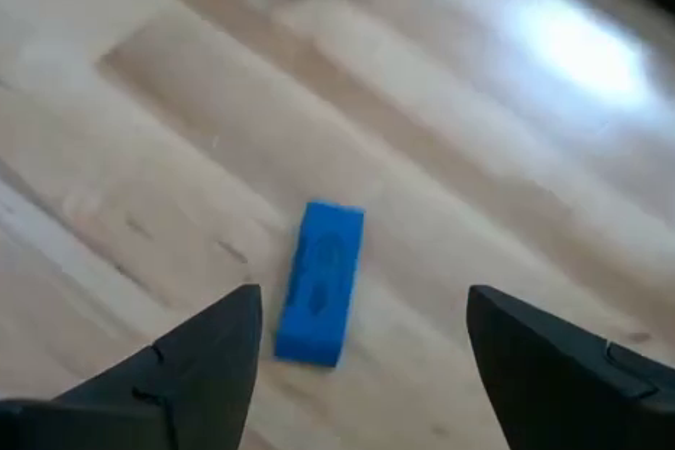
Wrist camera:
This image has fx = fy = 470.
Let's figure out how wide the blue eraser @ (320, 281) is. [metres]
0.020

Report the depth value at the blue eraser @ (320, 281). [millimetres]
146

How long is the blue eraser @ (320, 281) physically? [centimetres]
5.1

